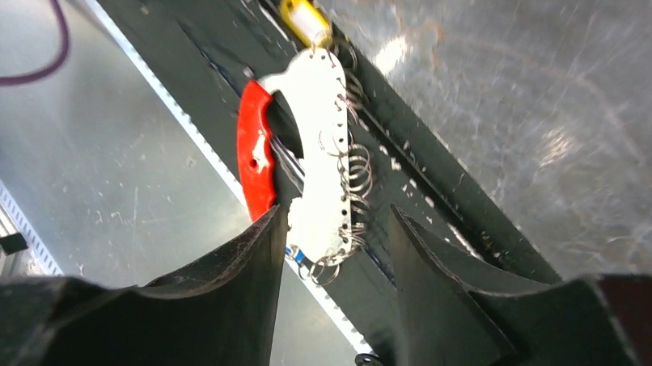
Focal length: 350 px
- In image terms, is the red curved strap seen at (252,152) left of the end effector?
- Yes
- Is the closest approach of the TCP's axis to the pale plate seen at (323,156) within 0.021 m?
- No
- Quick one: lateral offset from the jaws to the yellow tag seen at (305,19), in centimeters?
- Left: 2.2 cm
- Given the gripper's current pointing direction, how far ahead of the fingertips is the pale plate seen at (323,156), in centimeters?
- 7.9 cm
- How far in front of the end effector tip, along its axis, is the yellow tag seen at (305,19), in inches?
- 6.0 in
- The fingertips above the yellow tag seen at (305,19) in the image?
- No
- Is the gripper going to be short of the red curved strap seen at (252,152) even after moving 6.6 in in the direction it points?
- No
